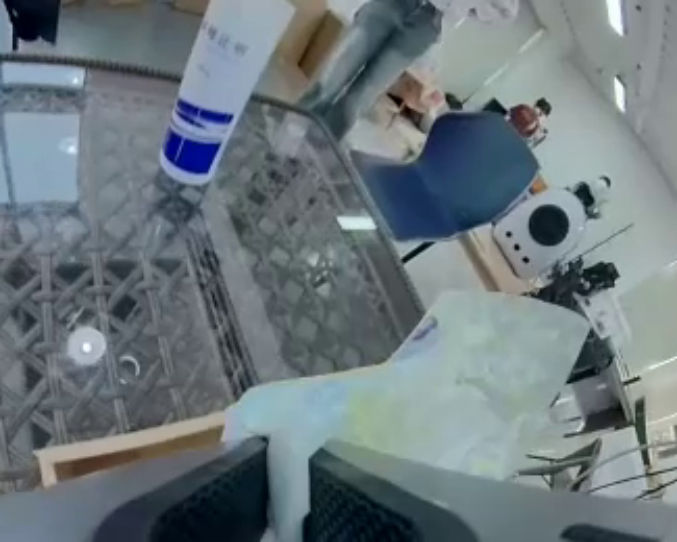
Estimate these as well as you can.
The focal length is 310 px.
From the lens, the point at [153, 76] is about 13 in away.
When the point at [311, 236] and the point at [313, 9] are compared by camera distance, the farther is the point at [313, 9].
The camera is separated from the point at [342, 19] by 104 in.
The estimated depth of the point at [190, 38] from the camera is 67 in.
